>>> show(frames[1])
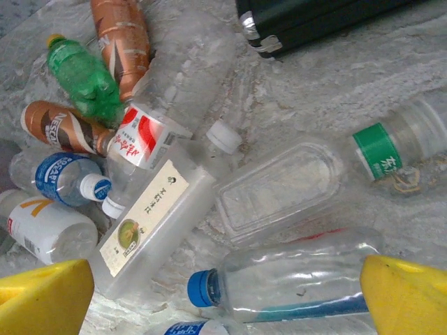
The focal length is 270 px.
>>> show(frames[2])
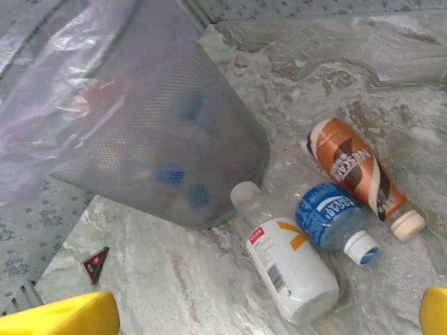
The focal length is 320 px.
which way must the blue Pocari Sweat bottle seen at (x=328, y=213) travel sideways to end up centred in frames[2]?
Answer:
left
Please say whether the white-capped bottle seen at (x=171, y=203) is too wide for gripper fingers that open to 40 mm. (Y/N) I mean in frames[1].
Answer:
Y
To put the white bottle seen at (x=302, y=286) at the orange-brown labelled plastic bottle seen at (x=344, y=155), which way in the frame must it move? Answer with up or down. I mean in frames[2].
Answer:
up
